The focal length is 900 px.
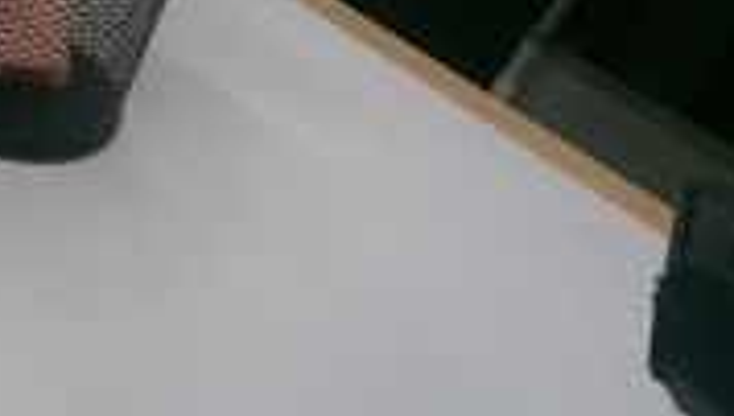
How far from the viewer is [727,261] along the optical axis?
85mm

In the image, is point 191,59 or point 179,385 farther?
point 191,59

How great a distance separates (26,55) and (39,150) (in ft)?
0.107

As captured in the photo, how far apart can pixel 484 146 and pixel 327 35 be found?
9.6 centimetres

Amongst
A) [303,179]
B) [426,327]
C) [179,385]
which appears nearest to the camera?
[179,385]

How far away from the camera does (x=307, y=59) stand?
0.420 metres

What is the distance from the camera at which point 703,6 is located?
5.614ft

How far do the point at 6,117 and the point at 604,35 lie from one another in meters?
1.648

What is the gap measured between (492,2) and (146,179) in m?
1.556

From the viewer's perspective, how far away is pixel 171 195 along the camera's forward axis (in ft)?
0.928

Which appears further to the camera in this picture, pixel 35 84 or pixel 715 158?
pixel 715 158

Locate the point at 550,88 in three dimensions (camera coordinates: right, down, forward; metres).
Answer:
(0.341, -0.233, 1.822)

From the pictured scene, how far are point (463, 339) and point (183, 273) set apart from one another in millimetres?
96

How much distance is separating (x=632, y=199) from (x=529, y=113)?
52.82 inches

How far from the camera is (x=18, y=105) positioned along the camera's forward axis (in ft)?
0.818

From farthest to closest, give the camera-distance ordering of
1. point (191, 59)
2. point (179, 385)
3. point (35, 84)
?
point (191, 59), point (35, 84), point (179, 385)

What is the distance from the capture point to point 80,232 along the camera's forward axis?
0.246 meters

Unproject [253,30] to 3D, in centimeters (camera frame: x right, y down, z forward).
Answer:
(-5.4, -8.4, 41.8)

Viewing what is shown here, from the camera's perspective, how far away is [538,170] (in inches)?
17.43

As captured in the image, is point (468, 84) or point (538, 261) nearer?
point (538, 261)

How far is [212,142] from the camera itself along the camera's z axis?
12.65 inches

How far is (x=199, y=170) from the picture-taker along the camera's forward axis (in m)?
0.303

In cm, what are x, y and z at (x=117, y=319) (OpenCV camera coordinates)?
(-6.5, 2.9, 22.7)
